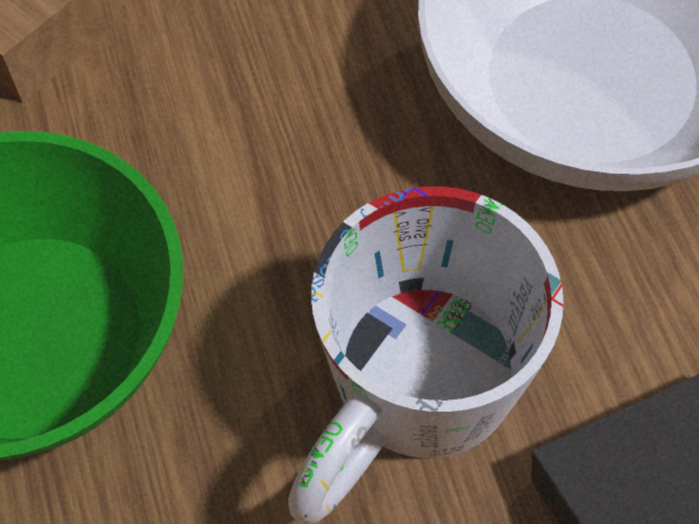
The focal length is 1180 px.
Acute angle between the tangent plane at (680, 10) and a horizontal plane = 34°
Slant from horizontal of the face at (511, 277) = 84°
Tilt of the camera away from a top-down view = 28°
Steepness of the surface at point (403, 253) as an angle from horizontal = 84°
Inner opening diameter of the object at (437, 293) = 66 mm
